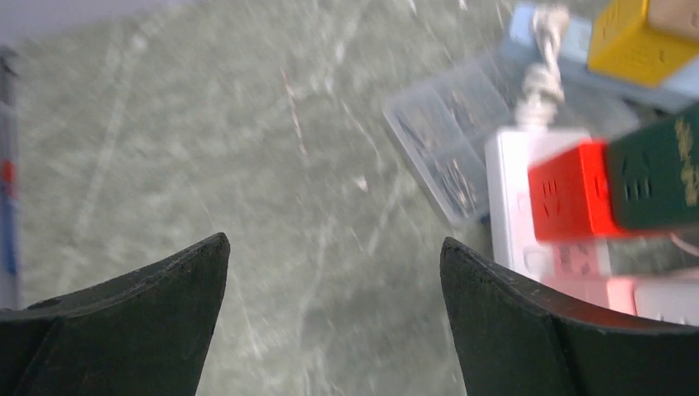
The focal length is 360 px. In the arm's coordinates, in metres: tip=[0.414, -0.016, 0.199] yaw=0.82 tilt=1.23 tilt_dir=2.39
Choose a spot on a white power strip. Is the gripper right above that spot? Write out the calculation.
White power strip: pixel (515, 148)
Spot straight below the gripper: (343, 287)
Gap right in the image ≈ 0.134 m
Gap up in the image ≈ 0.097 m
Image right, in the arm's axes = (cos(yaw), sin(yaw)) = (cos(0.82), sin(0.82)) = (0.682, 0.731)
Image up, in the arm's axes = (-sin(yaw), cos(yaw)) = (-0.731, 0.682)
Move = gap right × image right + gap up × image up = 0.134 × (0.682, 0.731) + 0.097 × (-0.731, 0.682) = (0.020, 0.164) m
New position = tip + move = (0.414, -0.016) + (0.020, 0.164) = (0.434, 0.148) m
Distance to move = √(0.020² + 0.164²) = 0.165 m
Lined up (within 0.02 m)? 0.165 ≥ 0.02, so no
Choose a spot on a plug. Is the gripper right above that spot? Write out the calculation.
Plug: pixel (651, 162)
Spot straight below the gripper: (343, 287)
Gap right in the image ≈ 0.164 m
Gap up in the image ≈ 0.047 m
Image right, in the arm's axes = (cos(yaw), sin(yaw)) = (cos(0.82), sin(0.82)) = (0.682, 0.731)
Image up, in the arm's axes = (-sin(yaw), cos(yaw)) = (-0.731, 0.682)
Move = gap right × image right + gap up × image up = 0.164 × (0.682, 0.731) + 0.047 × (-0.731, 0.682) = (0.077, 0.152) m
New position = tip + move = (0.414, -0.016) + (0.077, 0.152) = (0.491, 0.136) m
Distance to move = √(0.077² + 0.152²) = 0.170 m
Lined up (within 0.02 m)? 0.170 ≥ 0.02, so no
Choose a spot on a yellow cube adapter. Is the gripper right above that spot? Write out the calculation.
Yellow cube adapter: pixel (639, 54)
Spot straight below the gripper: (343, 287)
Gap right in the image ≈ 0.228 m
Gap up in the image ≈ 0.165 m
Image right, in the arm's axes = (cos(yaw), sin(yaw)) = (cos(0.82), sin(0.82)) = (0.682, 0.731)
Image up, in the arm's axes = (-sin(yaw), cos(yaw)) = (-0.731, 0.682)
Move = gap right × image right + gap up × image up = 0.228 × (0.682, 0.731) + 0.165 × (-0.731, 0.682) = (0.035, 0.279) m
New position = tip + move = (0.414, -0.016) + (0.035, 0.279) = (0.449, 0.263) m
Distance to move = √(0.035² + 0.279²) = 0.281 m
Lined up (within 0.02 m)? 0.281 ≥ 0.02, so no
